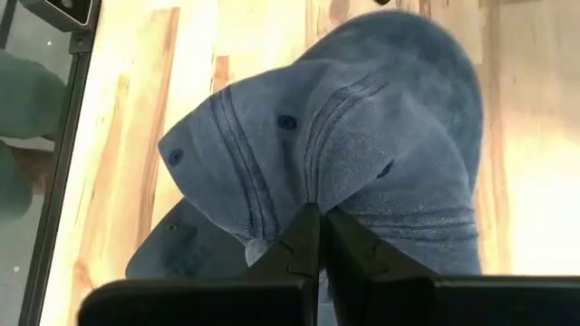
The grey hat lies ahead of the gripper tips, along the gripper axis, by 0.5 in.
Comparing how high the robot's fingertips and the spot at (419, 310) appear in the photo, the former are higher.
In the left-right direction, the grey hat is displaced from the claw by 0.3 in right.
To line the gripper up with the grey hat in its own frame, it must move 1.1 in up.
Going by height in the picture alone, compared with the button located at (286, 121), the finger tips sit lower.
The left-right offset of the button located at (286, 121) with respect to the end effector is 0.6 in left.
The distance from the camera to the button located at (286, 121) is 4.8 in.
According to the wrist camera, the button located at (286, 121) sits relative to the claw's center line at 1.1 in up.
